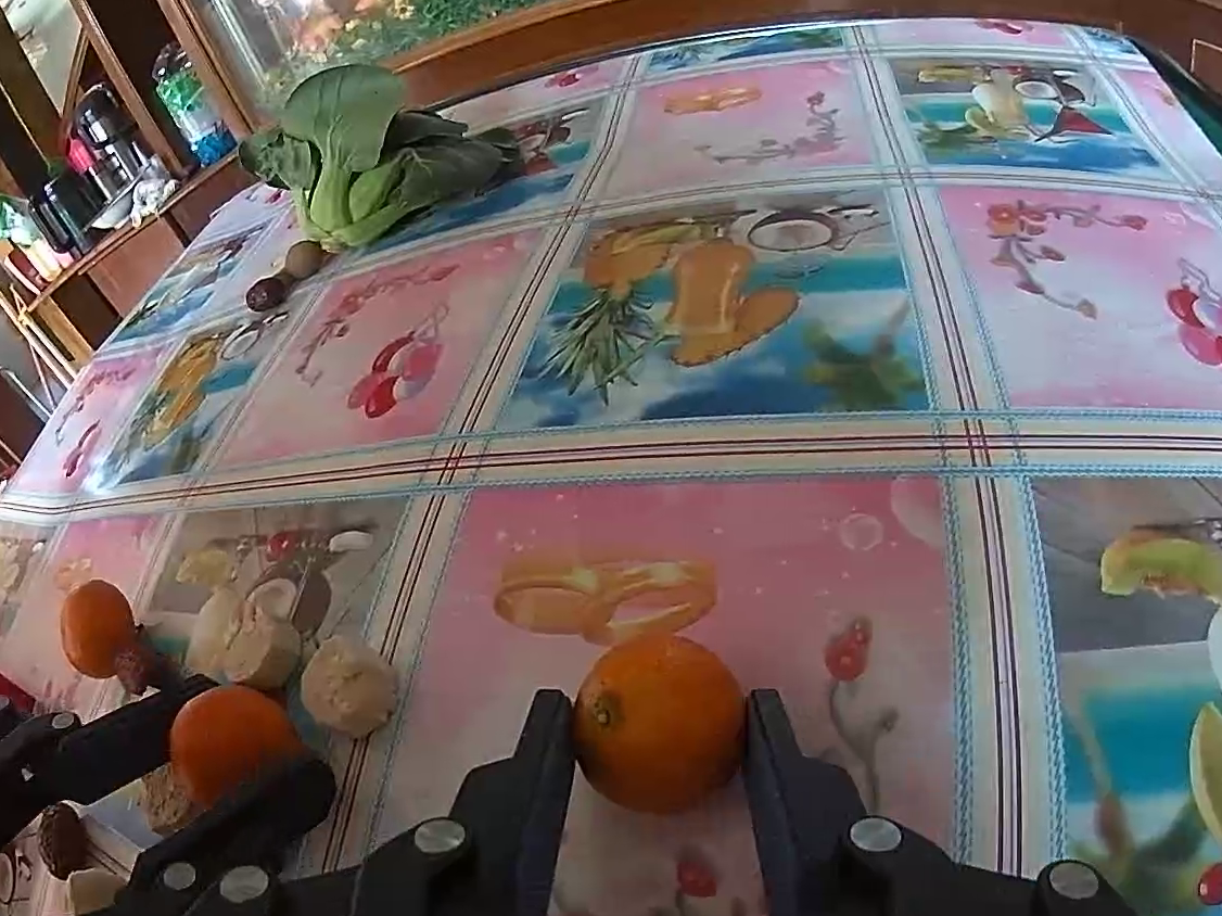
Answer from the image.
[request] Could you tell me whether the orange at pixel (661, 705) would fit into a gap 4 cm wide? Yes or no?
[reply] yes
